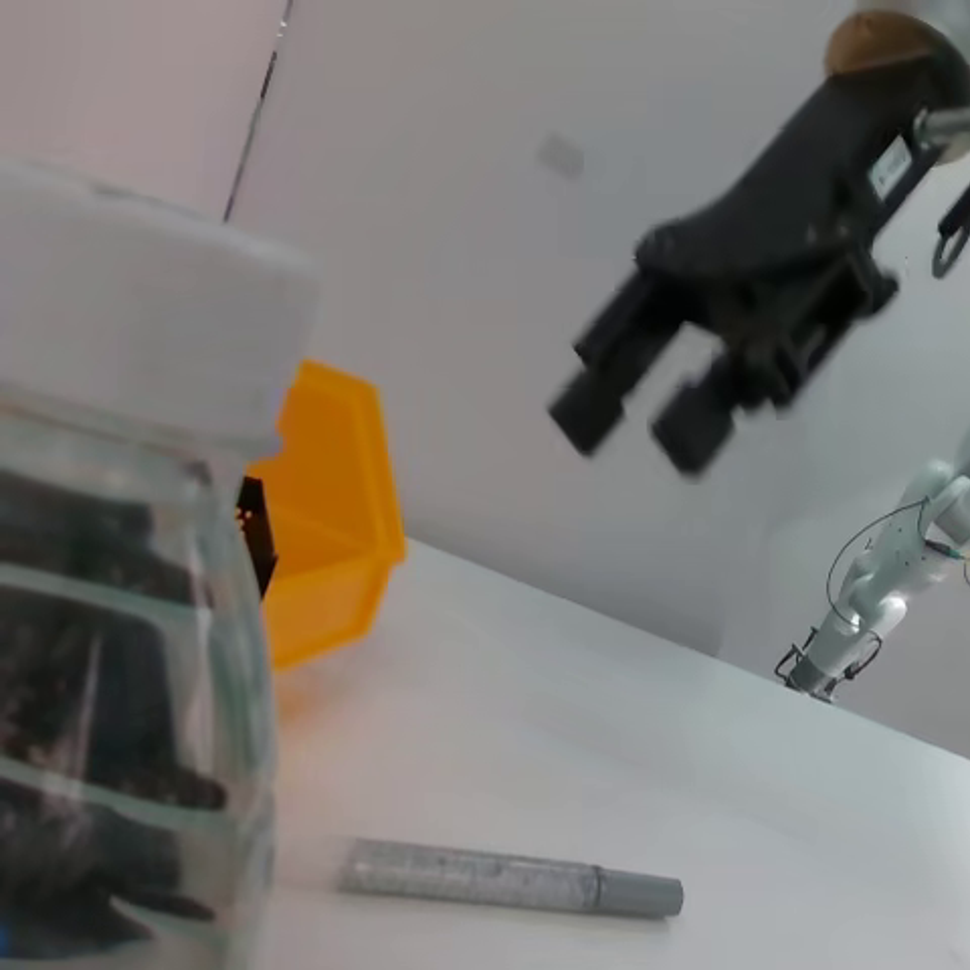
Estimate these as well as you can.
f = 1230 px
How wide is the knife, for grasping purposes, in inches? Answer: Approx. 0.6 inches.
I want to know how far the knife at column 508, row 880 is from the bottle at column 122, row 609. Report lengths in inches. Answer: Approx. 11.3 inches.
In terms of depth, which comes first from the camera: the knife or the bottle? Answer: The bottle.
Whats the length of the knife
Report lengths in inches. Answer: Approx. 4.4 inches.
